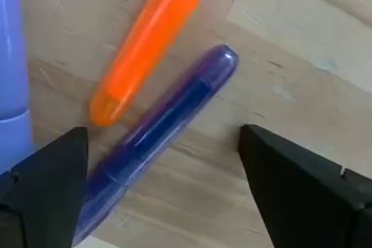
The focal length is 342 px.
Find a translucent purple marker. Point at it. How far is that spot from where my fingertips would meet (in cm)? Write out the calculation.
Where the fingertips would meet: at (170, 140), depth: about 10.9 cm
Translucent purple marker: at (158, 133), depth: about 10.2 cm
Ahead = object depth - fingertip depth = 10.2 - 10.9 = -0.7 cm
Right of the fingertips: about -0.4 cm
Down from the fingertips: about -0.3 cm
Straight-line distance = sqrt(ahead^2 + right^2 + down^2) = sqrt((-0.7)^2 + (-0.4)^2 + (-0.3)^2) = 0.9 cm
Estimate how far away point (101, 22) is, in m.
0.095
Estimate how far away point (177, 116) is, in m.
0.100
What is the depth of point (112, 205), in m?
0.107
